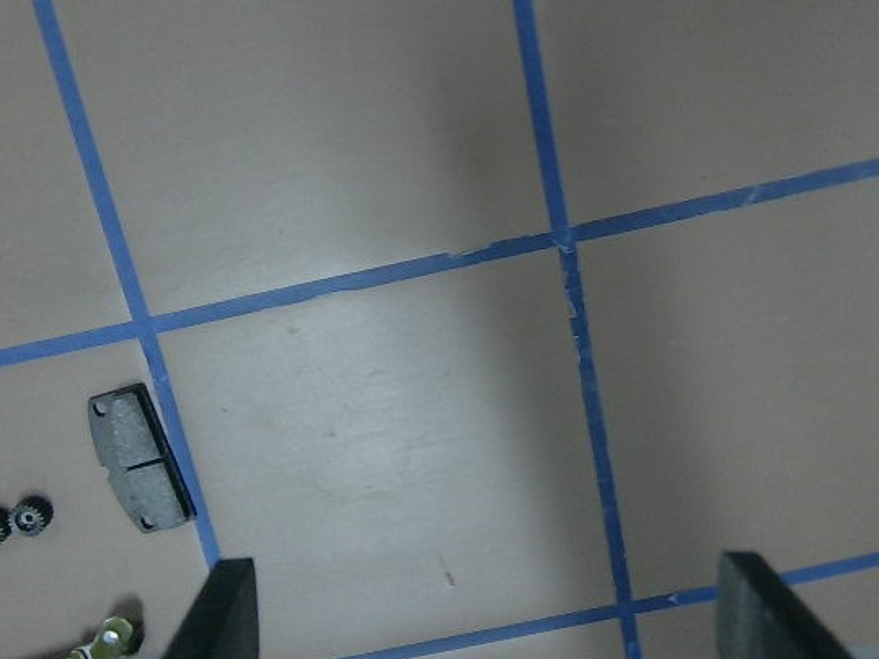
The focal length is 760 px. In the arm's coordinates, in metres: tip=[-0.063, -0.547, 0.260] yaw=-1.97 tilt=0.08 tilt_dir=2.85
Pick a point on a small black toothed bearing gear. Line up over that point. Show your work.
Small black toothed bearing gear: pixel (33, 513)
Going straight down, the gripper lands at: (444, 311)
Offset right in the picture ≈ -0.245 m
Offset up in the picture ≈ -0.114 m
Picture right, in the arm's axes = (cos(yaw), sin(yaw)) = (cos(-1.97), sin(-1.97)) = (-0.389, -0.921)
Picture up, in the arm's axes = (-sin(yaw), cos(yaw)) = (0.921, -0.389)
Move = offset right × picture right + offset up × picture up = -0.245 × (-0.389, -0.921) + (-0.114) × (0.921, -0.389) = (-0.010, 0.270) m
Goal = tip + move = (-0.063, -0.547) + (-0.010, 0.270) = (-0.073, -0.277) m
Distance to move = √((-0.010)² + 0.270²) = 0.270 m
Already lined up (within 0.02 m)? 0.270 ≥ 0.02, so no
